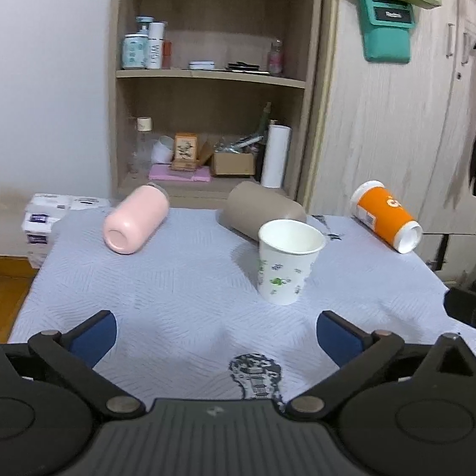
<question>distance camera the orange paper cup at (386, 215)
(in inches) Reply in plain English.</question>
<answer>Relative to the camera, the orange paper cup at (386, 215) sits at a depth of 18.7 inches.</answer>
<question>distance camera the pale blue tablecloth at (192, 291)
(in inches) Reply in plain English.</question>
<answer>Relative to the camera, the pale blue tablecloth at (192, 291) sits at a depth of 13.9 inches.</answer>
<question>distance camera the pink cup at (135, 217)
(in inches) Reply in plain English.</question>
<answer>Relative to the camera, the pink cup at (135, 217) sits at a depth of 15.3 inches.</answer>
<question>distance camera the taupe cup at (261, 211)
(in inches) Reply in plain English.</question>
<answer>Relative to the camera, the taupe cup at (261, 211) sits at a depth of 16.4 inches.</answer>
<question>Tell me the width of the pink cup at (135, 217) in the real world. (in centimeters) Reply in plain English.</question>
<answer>The width across the pink cup at (135, 217) works out to 6.2 centimeters.</answer>
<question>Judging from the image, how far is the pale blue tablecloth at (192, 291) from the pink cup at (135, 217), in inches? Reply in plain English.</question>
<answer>The direct distance between the pale blue tablecloth at (192, 291) and the pink cup at (135, 217) works out to 4.7 inches.</answer>
